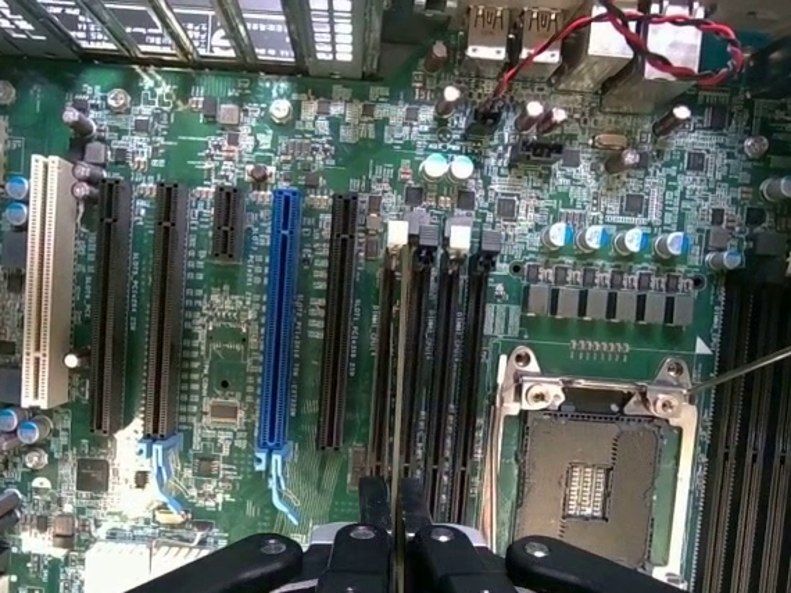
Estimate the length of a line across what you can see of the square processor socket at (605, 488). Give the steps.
True size ≈ 4.9 cm
Edge pixels: (520, 478), (653, 494)
Size in the image = √((653 - 520)² + (494 - 478)²) = 134 px
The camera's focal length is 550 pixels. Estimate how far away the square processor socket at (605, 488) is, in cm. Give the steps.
Distance = focal length · true size / size in the image = 550 · 4.9 / 134 = 20.1 cm
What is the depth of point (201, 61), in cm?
18.8
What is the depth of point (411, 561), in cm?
11.3
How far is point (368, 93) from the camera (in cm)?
19.3
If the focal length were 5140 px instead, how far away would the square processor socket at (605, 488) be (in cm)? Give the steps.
Distance = focal length · true size / size in the image = 5140 · 4.9 / 134 = 188.0 cm
